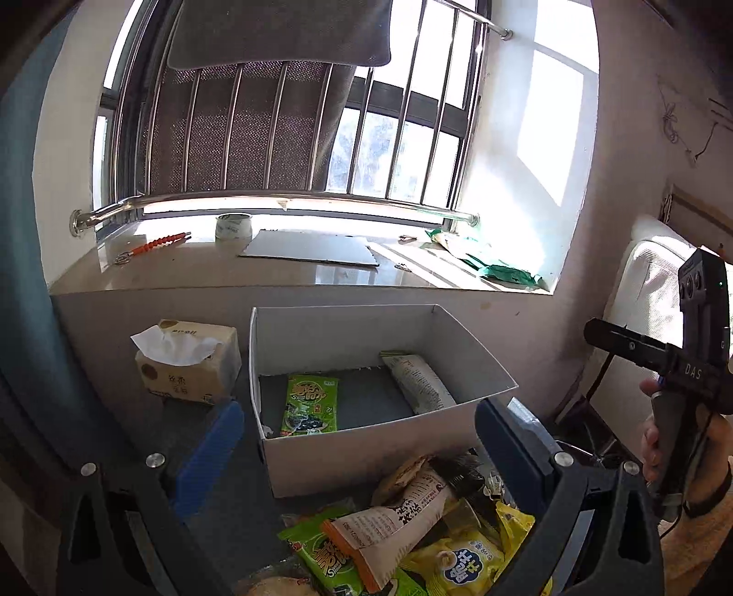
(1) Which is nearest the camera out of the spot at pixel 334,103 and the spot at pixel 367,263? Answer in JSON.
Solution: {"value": "spot at pixel 367,263"}
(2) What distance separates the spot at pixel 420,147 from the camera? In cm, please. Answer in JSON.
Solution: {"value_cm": 79}
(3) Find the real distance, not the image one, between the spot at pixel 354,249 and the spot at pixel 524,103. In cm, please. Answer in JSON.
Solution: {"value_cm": 79}
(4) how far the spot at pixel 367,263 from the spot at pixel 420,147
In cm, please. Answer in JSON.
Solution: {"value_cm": 54}
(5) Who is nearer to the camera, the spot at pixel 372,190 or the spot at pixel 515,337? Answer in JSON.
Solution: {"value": "spot at pixel 515,337"}
